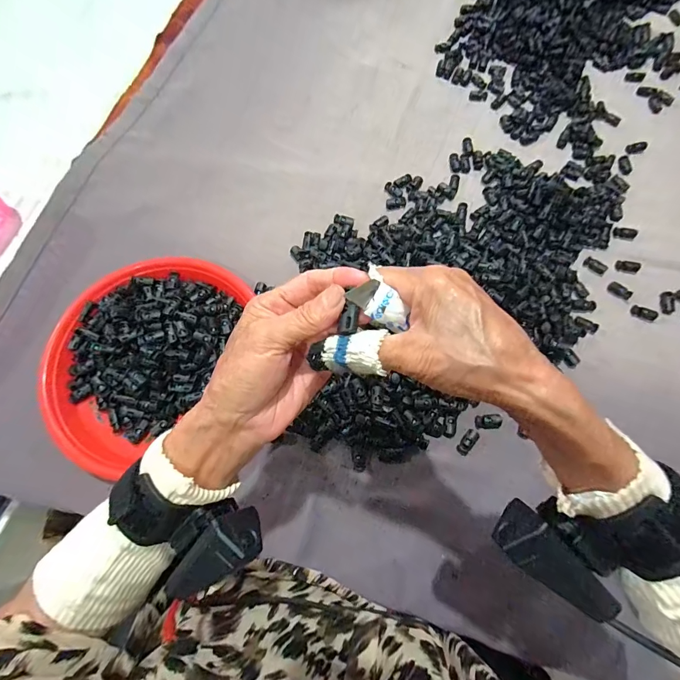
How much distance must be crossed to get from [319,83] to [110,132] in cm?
33.5

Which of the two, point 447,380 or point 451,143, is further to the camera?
point 451,143

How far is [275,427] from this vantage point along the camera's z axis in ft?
0.759

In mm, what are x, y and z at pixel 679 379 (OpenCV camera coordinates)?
(407, 47, 446)

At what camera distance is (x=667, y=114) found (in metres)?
0.572

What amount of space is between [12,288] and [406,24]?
731 mm

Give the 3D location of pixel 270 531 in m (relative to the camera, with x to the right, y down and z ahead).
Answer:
(-0.073, 0.203, 0.393)

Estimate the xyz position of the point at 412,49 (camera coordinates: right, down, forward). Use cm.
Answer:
(12.2, -48.6, 62.3)

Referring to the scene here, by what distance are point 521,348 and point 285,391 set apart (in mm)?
139

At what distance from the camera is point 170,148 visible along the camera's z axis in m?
0.561

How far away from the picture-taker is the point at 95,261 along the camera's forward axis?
0.508 meters

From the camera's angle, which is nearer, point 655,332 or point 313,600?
point 313,600

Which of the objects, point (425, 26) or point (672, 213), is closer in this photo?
point (672, 213)

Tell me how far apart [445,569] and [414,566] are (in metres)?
0.033

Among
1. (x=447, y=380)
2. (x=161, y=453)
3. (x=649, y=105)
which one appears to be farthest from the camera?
(x=649, y=105)

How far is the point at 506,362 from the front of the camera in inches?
7.28

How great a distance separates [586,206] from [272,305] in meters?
0.494

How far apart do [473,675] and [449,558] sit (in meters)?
0.094

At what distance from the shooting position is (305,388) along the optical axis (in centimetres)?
24.5

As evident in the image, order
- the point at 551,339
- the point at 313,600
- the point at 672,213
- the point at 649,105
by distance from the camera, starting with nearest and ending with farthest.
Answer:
the point at 313,600, the point at 551,339, the point at 672,213, the point at 649,105

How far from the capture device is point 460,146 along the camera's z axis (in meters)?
0.554

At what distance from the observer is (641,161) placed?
547 millimetres

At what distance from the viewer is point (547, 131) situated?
564mm
